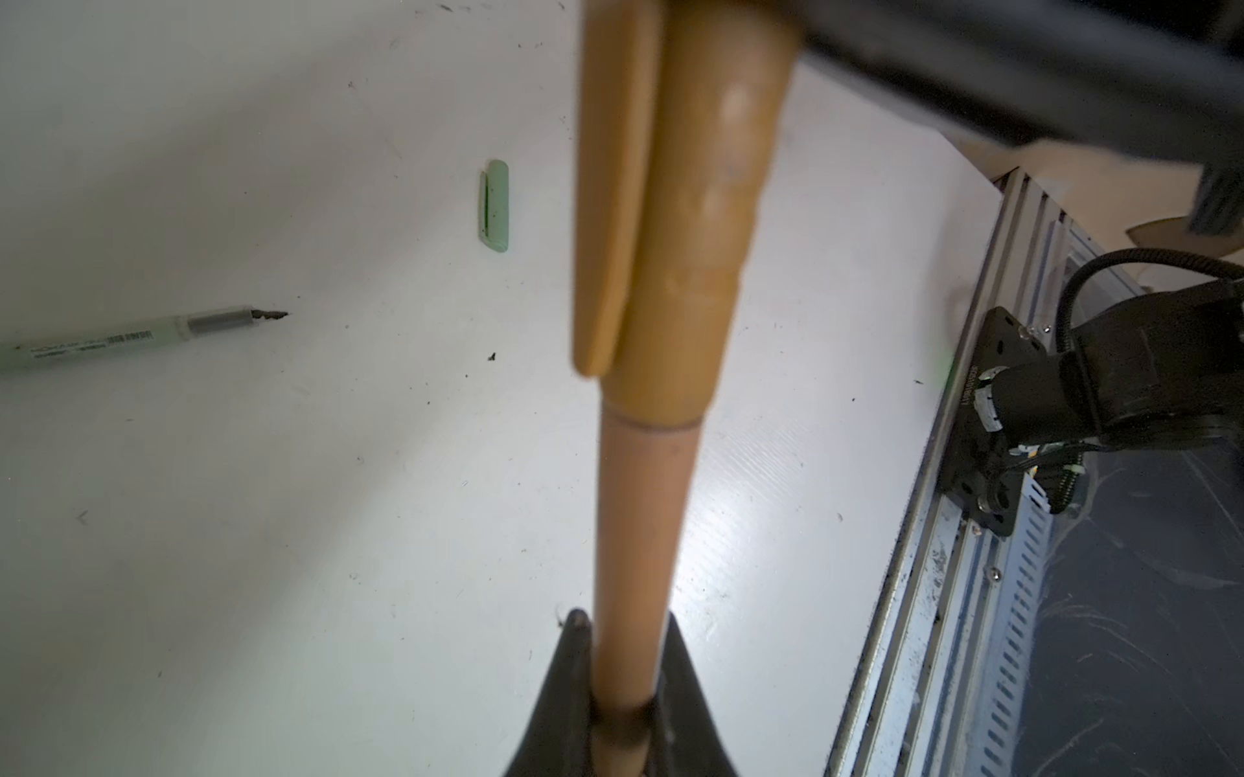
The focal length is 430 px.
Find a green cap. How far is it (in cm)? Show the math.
Position in the image: (497, 206)
Edges: (493, 159), (493, 250)
Apparent size = 250 - 159 = 91 px
Physical size ≈ 5.8 cm
Depth = focal length × physical size / apparent size = 430 × 5.8 / 91 = 27.4 cm
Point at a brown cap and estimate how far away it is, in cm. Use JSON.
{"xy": [687, 236], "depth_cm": 4.3}
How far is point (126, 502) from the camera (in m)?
0.193
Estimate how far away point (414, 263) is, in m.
0.259
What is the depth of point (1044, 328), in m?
0.429
